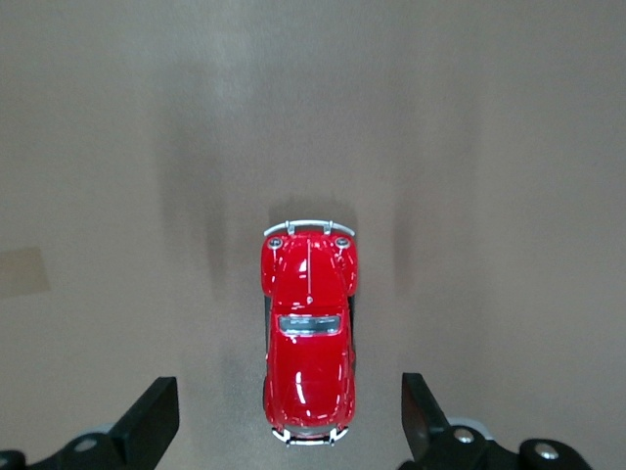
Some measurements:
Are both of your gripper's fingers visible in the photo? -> Yes, both are visible.
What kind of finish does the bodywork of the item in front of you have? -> Smooth and glossy
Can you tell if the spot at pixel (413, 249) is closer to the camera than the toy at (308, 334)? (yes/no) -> No
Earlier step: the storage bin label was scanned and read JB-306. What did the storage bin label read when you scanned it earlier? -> JB-306
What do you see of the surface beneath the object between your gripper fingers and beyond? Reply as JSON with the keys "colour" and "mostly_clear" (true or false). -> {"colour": "greyish beige", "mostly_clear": true}
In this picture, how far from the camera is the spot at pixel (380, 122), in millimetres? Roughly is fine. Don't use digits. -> One hundred eighty-one millimetres
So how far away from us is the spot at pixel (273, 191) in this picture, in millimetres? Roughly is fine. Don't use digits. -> One hundred eighty-five millimetres
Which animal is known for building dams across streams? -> The beaver
